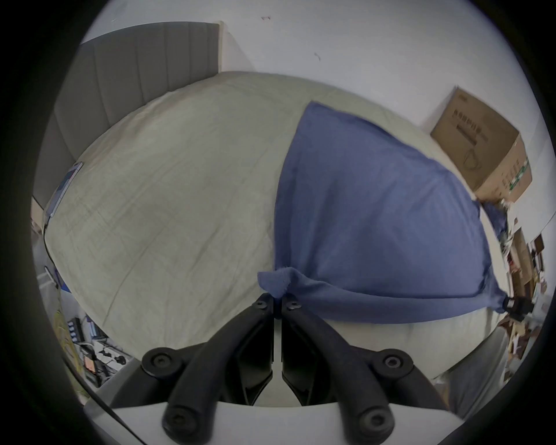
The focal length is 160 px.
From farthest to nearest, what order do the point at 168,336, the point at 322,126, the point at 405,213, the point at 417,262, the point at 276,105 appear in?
the point at 276,105, the point at 322,126, the point at 405,213, the point at 417,262, the point at 168,336

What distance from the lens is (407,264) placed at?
149mm

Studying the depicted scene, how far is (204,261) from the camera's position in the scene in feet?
0.420

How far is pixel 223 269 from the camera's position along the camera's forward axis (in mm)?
127

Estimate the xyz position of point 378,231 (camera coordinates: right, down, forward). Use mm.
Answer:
(116, 10, 168)

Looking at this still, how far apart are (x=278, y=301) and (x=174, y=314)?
0.084m

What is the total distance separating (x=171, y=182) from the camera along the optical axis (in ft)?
0.568

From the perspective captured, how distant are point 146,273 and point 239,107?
0.375m

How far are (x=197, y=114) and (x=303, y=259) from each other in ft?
1.204

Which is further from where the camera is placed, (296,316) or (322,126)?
(322,126)

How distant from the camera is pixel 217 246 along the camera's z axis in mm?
138

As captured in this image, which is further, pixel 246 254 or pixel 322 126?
pixel 322 126

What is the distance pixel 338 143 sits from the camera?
262 millimetres

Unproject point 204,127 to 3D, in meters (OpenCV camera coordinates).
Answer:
(-0.138, -0.178, 0.251)

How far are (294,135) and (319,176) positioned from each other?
113mm

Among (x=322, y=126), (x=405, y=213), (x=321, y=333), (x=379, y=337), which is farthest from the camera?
(x=322, y=126)

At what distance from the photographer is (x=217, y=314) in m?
0.106

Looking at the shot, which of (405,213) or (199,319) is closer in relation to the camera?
(199,319)

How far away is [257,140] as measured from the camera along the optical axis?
0.238 m

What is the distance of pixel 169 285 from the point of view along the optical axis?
11.1 cm

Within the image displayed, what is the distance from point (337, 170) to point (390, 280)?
0.522 feet

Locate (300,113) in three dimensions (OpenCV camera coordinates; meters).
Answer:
(0.052, -0.259, 0.329)

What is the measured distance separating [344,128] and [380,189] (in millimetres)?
186
